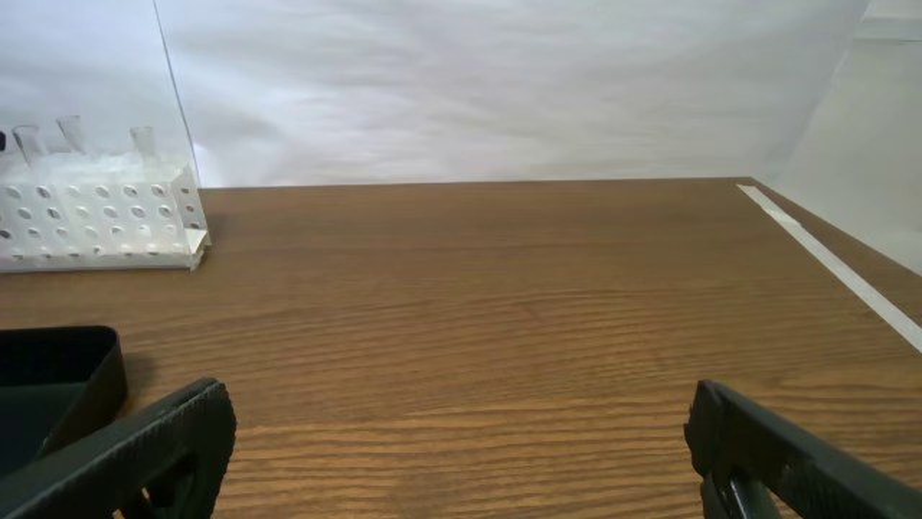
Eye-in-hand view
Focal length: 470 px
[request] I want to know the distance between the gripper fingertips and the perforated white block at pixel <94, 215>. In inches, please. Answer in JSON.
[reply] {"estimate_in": 17.4}
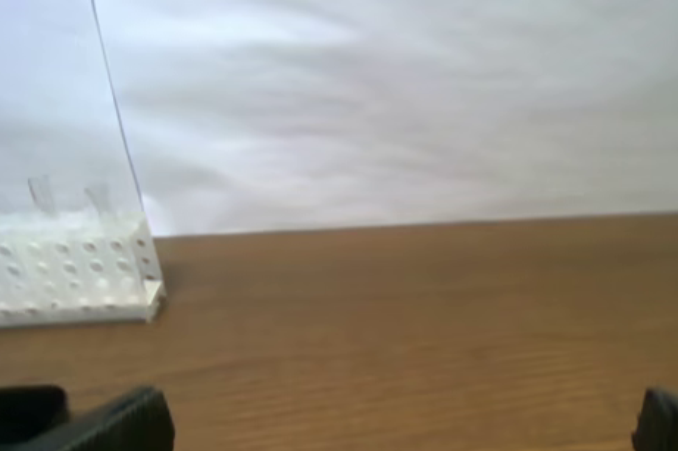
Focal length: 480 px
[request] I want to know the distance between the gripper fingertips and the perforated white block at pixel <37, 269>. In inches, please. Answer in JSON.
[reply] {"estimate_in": 17.7}
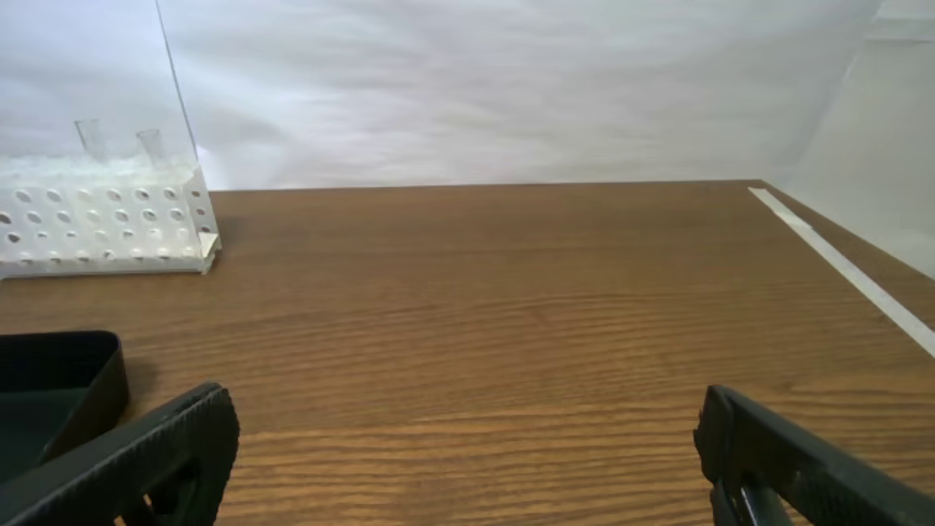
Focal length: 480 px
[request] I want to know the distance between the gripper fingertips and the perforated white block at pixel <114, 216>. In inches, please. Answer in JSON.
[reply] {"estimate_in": 17.1}
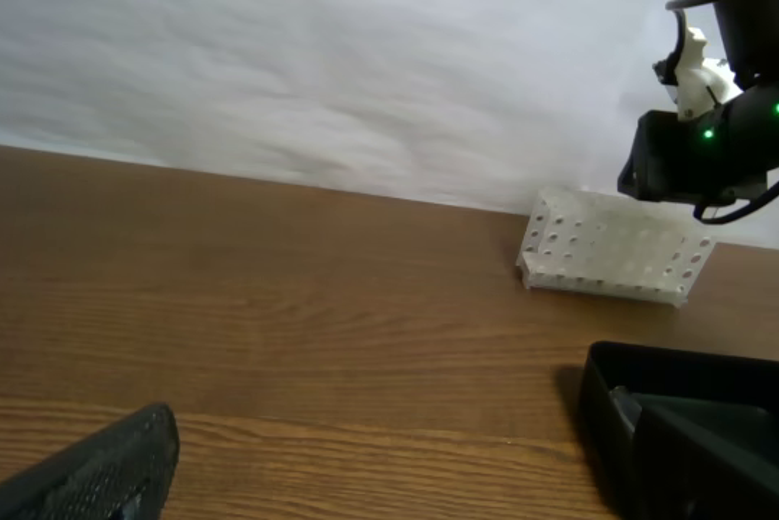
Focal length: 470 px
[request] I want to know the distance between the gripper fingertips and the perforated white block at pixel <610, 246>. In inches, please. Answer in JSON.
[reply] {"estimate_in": 16.9}
